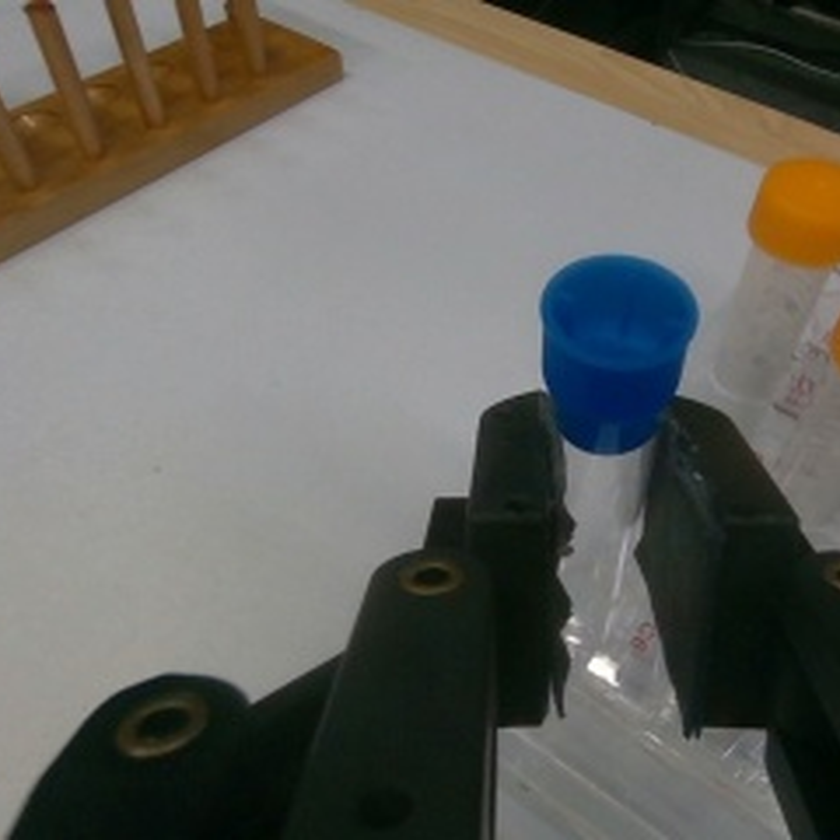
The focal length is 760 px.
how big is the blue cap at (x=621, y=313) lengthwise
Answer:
1.9 cm
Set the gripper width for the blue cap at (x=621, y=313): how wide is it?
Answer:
1.2 cm
